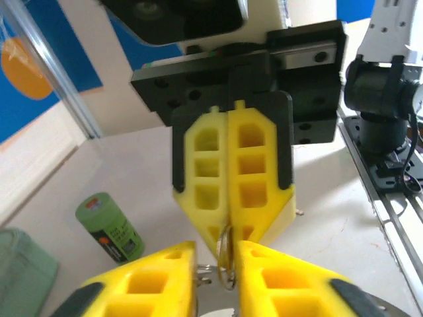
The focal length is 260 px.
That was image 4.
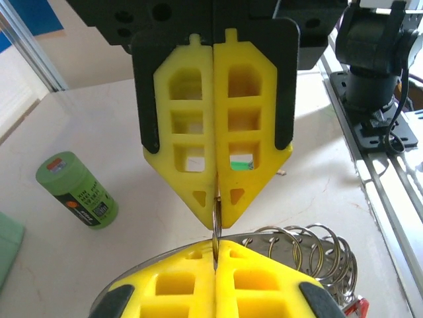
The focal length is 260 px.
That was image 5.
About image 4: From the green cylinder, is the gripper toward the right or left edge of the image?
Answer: right
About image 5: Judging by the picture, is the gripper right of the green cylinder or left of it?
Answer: right
